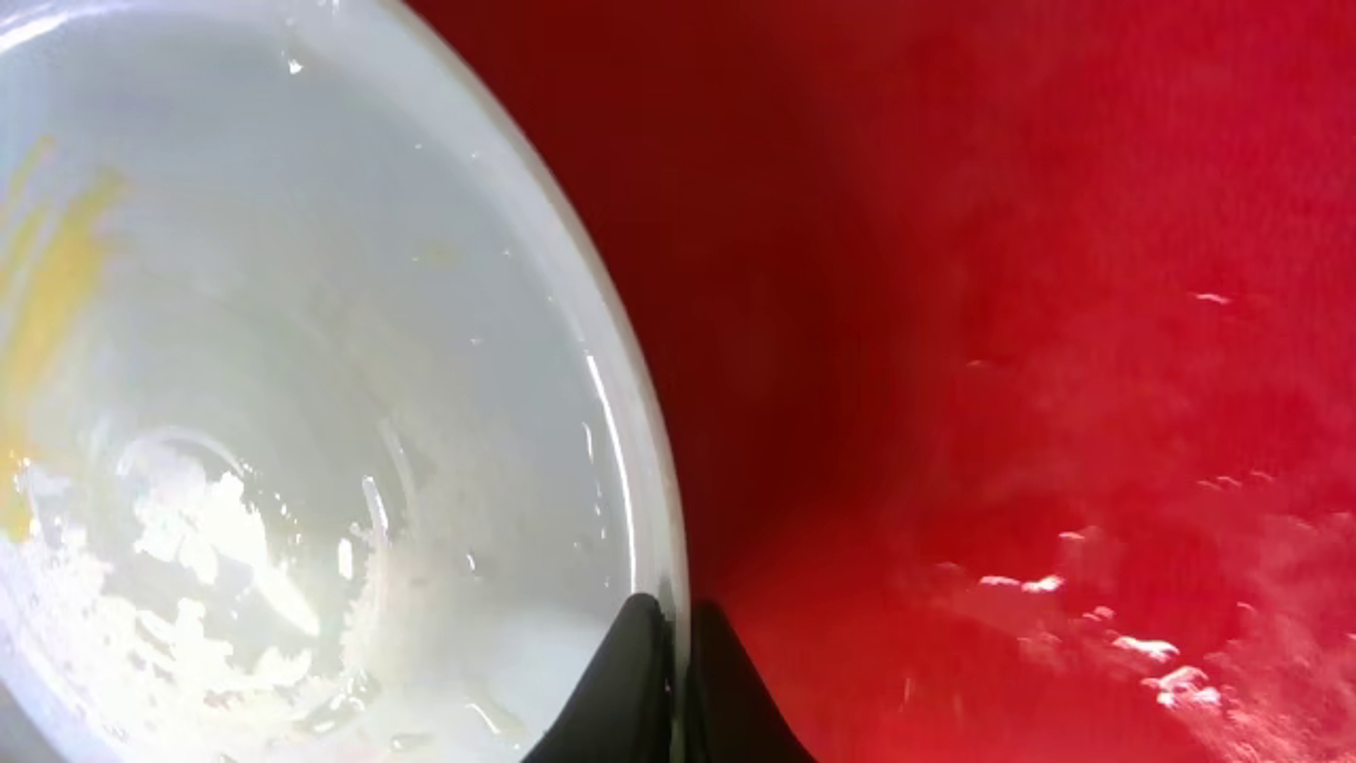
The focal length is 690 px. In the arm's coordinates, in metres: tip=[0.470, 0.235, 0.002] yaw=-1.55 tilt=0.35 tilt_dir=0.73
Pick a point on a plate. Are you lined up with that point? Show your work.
Plate: at (278, 403)
Where the gripper would land: (687, 595)
Offset right in the picture ≈ -0.071 m
Offset up in the picture ≈ 0.027 m
Picture right, in the arm's axes = (cos(yaw), sin(yaw)) = (cos(-1.55), sin(-1.55)) = (0.021, -1.000)
Picture up, in the arm's axes = (-sin(yaw), cos(yaw)) = (1.000, 0.021)
Move = offset right × picture right + offset up × picture up = -0.071 × (0.021, -1.000) + 0.027 × (1.000, 0.021) = (0.026, 0.072) m
Target = tip + move = (0.470, 0.235) + (0.026, 0.072) = (0.496, 0.307) m
Length of the move = √(0.026² + 0.072²) = 0.077 m
Lined up (within 0.02 m)? 0.077 ≥ 0.02, so no
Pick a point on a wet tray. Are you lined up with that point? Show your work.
Wet tray: at (1018, 318)
Where the gripper would land: (687, 595)
Offset right in the picture ≈ 0.043 m
Offset up in the picture ≈ 0.043 m
Picture right, in the arm's axes = (cos(yaw), sin(yaw)) = (cos(-1.55), sin(-1.55)) = (0.021, -1.000)
Picture up, in the arm's axes = (-sin(yaw), cos(yaw)) = (1.000, 0.021)
Move = offset right × picture right + offset up × picture up = 0.043 × (0.021, -1.000) + 0.043 × (1.000, 0.021) = (0.044, -0.042) m
Target = tip + move = (0.470, 0.235) + (0.044, -0.042) = (0.514, 0.193) m
Length of the move = √(0.044² + (-0.042)²) = 0.061 m
Lined up (within 0.02 m)? 0.061 ≥ 0.02, so no
